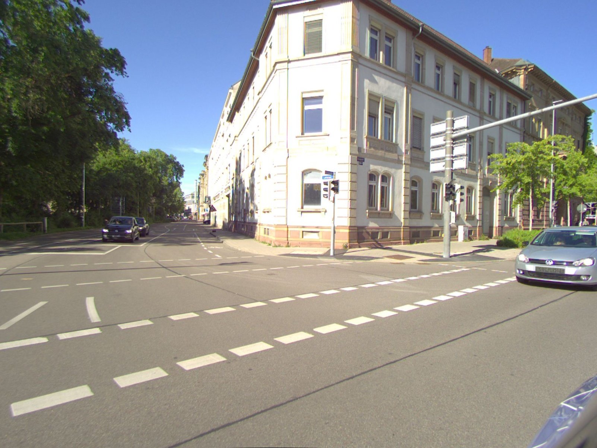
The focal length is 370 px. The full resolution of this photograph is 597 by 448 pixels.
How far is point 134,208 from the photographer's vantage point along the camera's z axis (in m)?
57.3

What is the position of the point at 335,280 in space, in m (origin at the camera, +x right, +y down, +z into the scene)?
(0.91, 1.36, 9.39)

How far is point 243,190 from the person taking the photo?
33487 millimetres

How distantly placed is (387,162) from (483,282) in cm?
1149

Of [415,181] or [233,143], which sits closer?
[415,181]

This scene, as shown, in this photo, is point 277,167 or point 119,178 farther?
point 119,178

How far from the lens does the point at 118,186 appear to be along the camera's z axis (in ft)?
164

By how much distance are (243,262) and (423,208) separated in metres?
14.4

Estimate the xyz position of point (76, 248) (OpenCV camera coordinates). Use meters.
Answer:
(-9.79, 1.02, 15.74)

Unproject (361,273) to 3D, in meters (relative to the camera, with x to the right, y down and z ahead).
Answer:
(1.79, 1.35, 10.66)

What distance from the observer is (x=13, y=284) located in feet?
24.9

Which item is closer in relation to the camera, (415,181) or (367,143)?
(367,143)

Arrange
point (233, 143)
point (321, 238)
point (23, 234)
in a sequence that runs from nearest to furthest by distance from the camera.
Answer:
point (321, 238) < point (23, 234) < point (233, 143)

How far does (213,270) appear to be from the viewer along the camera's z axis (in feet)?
33.9

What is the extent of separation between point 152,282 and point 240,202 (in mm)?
27863

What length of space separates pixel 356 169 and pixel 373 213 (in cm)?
257

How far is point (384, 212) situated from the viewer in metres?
20.2

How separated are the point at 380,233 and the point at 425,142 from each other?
22.9 ft

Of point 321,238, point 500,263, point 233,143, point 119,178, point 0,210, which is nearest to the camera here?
point 500,263

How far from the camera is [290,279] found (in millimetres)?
9250

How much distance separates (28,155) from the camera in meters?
24.3

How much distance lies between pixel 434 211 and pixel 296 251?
11301 mm

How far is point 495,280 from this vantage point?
10.0 metres
